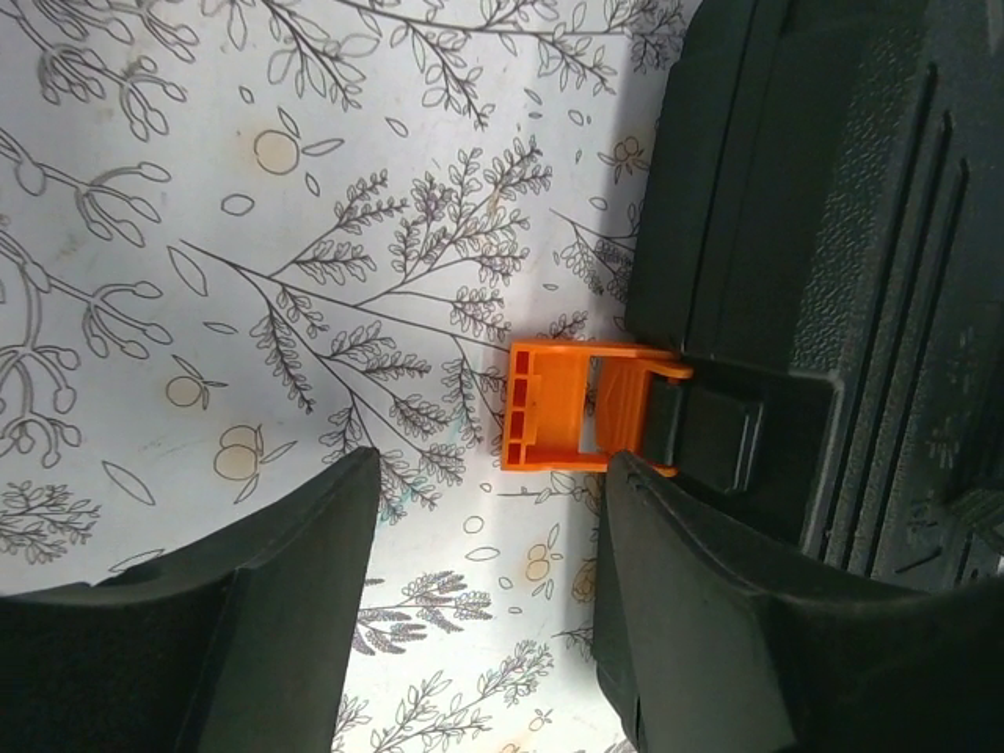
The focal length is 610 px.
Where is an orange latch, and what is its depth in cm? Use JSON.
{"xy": [549, 369], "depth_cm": 16.9}
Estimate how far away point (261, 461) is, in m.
0.143
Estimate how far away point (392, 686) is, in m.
0.179
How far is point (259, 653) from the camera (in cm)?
7.5
